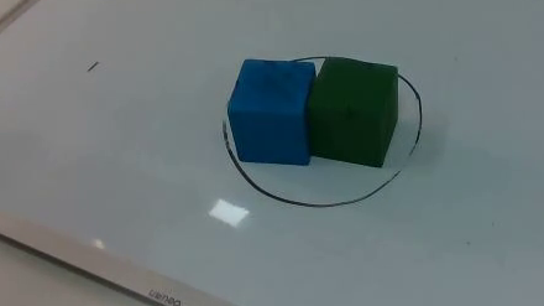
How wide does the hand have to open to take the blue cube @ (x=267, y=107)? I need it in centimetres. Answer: Roughly 4.9 cm.
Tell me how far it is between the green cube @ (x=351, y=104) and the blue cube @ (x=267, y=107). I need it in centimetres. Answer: I get 5.3 cm.
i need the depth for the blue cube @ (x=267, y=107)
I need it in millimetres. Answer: Its depth is about 470 mm.
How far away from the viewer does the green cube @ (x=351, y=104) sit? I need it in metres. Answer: About 0.466 m.
